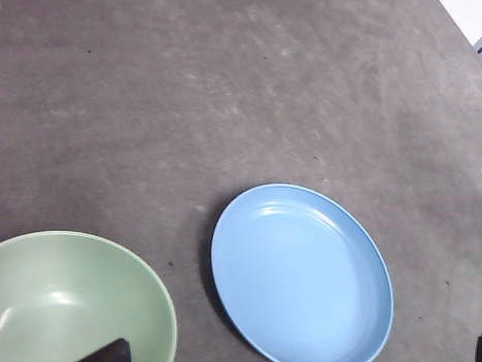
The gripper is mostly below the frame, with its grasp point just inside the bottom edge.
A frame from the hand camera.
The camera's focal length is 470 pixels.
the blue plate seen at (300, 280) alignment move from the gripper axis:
0.6 cm left, then 13.3 cm down
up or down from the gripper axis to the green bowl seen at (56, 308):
Down
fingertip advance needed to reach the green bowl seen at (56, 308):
19.5 cm
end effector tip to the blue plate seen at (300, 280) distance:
34.4 cm
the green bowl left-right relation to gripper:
Left
